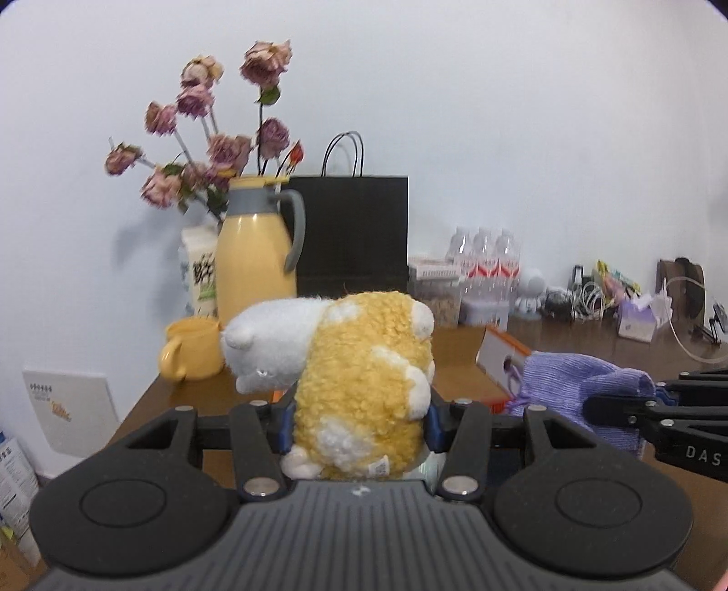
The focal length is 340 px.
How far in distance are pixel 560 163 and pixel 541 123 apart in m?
0.126

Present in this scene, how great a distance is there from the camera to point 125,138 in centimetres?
62.3

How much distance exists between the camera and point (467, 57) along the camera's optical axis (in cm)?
68.8

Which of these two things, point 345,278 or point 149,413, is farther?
point 345,278

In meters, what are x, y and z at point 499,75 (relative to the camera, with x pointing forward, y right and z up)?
(0.709, 0.370, 0.616)

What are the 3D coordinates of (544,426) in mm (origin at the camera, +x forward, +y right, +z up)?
(82, 51, -35)

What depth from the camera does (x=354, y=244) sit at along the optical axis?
666 mm

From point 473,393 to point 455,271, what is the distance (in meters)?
0.277

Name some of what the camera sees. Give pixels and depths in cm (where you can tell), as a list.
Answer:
- yellow mug (191, 350): 48.4 cm
- brown wooden worktop (150, 409)
- black paper bag (351, 232): 66.0 cm
- box (501, 359): 49.0 cm
- yellow thermos jug (255, 264): 50.1 cm

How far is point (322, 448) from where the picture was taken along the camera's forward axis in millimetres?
102

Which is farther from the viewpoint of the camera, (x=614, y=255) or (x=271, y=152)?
(x=614, y=255)

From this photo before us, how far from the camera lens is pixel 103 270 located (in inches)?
27.33

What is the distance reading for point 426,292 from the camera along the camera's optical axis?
27.25 inches

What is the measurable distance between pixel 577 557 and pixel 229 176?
594mm

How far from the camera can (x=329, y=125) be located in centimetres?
70.0

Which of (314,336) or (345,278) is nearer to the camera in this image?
(314,336)

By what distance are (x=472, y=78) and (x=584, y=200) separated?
19.00 inches

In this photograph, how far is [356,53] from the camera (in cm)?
65.8
